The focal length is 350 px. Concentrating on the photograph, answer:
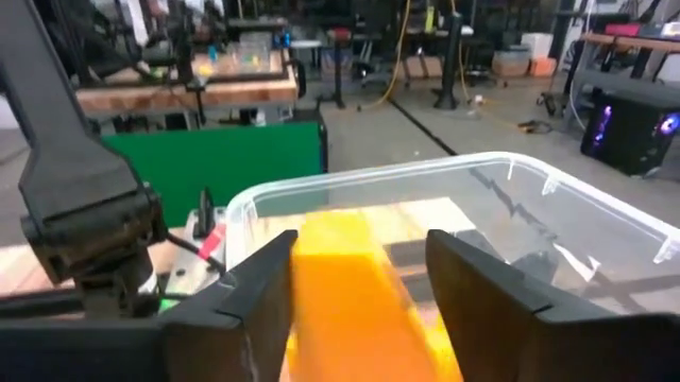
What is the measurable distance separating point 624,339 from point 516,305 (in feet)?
0.067

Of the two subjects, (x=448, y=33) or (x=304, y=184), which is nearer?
(x=304, y=184)

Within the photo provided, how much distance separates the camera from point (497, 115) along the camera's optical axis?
3600 mm

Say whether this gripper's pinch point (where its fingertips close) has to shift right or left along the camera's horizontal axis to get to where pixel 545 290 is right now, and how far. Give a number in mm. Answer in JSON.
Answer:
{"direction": "right", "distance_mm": 30}

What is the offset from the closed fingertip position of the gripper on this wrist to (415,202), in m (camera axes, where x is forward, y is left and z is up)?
(0.212, -0.061, 0.005)

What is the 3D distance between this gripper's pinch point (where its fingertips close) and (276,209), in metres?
0.163

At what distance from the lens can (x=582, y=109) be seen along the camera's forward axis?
308.6 cm

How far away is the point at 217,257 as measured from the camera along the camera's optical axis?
1.177 feet

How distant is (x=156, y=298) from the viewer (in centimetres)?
31.1

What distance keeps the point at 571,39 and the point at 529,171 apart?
5145 millimetres

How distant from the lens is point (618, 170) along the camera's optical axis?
2451 mm

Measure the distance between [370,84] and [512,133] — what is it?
1.763 m

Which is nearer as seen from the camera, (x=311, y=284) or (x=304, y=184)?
(x=311, y=284)

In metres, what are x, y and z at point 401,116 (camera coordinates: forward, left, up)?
(3.656, -0.660, 0.763)

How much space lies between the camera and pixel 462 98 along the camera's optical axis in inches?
162.65

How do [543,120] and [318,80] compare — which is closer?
[543,120]

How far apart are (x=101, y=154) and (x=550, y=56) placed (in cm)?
546.8

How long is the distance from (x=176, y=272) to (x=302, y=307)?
31.3 cm

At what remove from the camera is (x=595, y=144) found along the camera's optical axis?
2609 millimetres

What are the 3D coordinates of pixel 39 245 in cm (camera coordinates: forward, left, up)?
(22.6, 19.8, -3.8)

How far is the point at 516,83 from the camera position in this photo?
4552 millimetres

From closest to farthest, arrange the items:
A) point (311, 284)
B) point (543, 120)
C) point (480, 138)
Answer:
point (311, 284) < point (480, 138) < point (543, 120)

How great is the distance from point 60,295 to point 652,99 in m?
3.130

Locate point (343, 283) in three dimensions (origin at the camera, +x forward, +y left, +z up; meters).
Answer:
(0.086, -0.001, -0.024)

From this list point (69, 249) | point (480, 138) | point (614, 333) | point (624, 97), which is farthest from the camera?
point (480, 138)

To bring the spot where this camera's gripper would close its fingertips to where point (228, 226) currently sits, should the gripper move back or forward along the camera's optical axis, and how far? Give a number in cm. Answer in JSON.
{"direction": "forward", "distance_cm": 10.4}

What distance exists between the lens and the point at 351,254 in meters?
0.085
